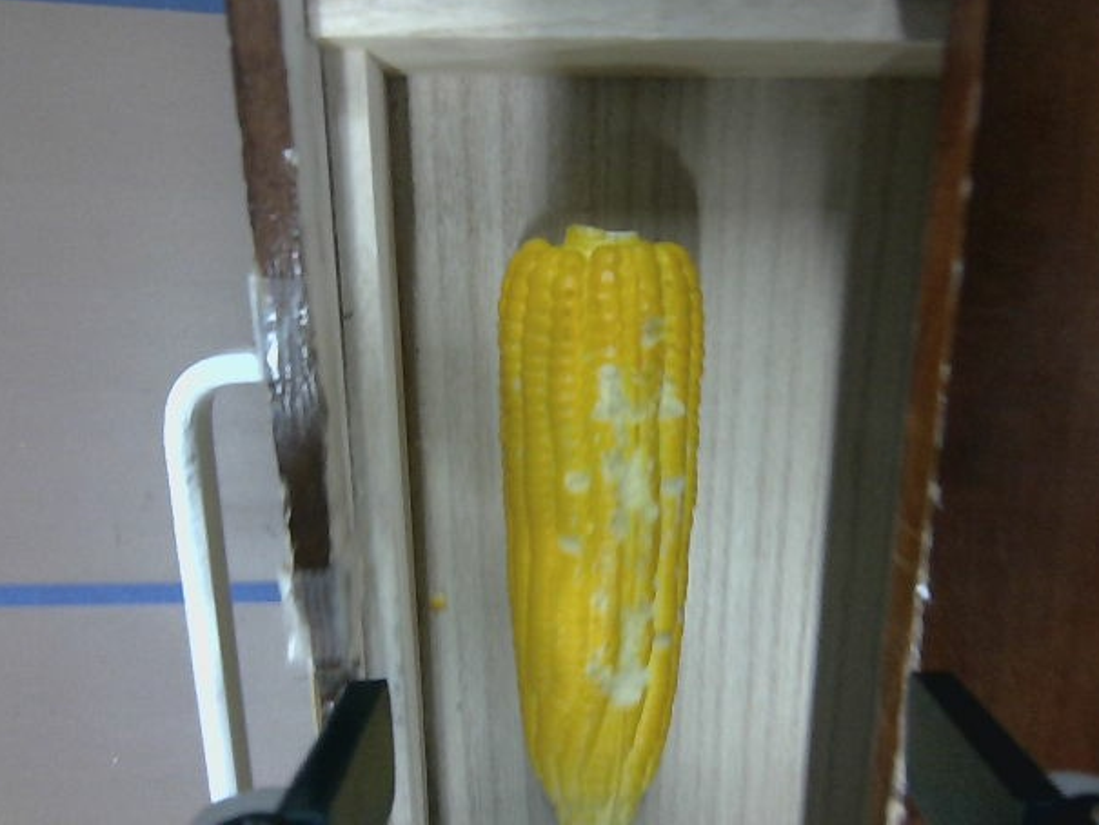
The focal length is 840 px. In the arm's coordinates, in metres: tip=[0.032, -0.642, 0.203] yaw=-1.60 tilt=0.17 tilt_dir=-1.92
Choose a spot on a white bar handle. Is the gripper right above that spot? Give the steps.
White bar handle: pixel (191, 460)
Where the gripper would land: (599, 597)
Offset right in the picture: about -0.096 m
Offset up in the picture: about 0.036 m
Picture right, in the arm's axes = (cos(yaw), sin(yaw)) = (cos(-1.60), sin(-1.60)) = (-0.029, -1.000)
Picture up, in the arm's axes = (-sin(yaw), cos(yaw)) = (1.000, -0.029)
Move = offset right * picture right + offset up * picture up = -0.096 * (-0.029, -1.000) + 0.036 * (1.000, -0.029) = (0.039, 0.095) m
Goal = tip + move = (0.032, -0.642) + (0.039, 0.095) = (0.071, -0.547) m
Length of the move = sqrt(0.039^2 + 0.095^2) = 0.103 m
Lined up (within 0.02 m)? 0.103 >= 0.02, so no
